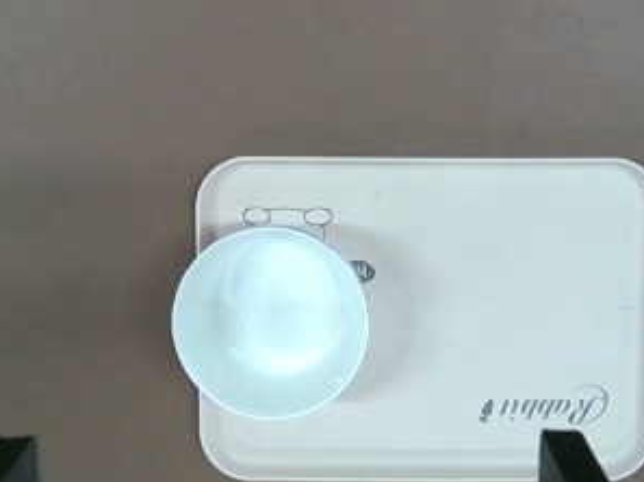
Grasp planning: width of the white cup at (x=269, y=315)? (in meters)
0.120
